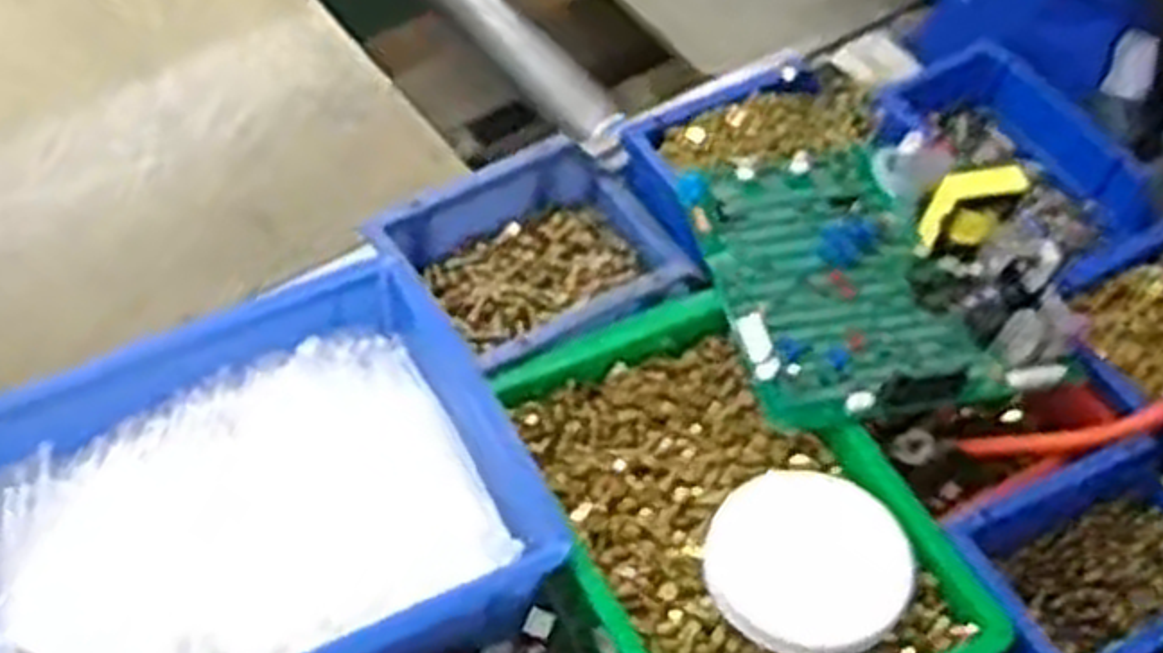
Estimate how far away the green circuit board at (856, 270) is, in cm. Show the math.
Endpoints: (768, 416), (1063, 365)
Real size ≈ 16.4 cm
Size in the image = sqrt((1063 - 768)^2 + (416 - 365)^2) = 299 px
Focal length ≈ 1330 px
Depth = focal length * real size / size in the image = 1330 * 16.4 / 299 = 72.9 cm
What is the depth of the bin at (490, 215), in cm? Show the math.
Endpoints: (367, 226), (699, 279)
Real size ≈ 19.1 cm
Size in the image = sqrt((699 - 367)^2 + (279 - 226)^2) = 336 px
Depth = focal length * real size / size in the image = 1330 * 19.1 / 336 = 75.6 cm
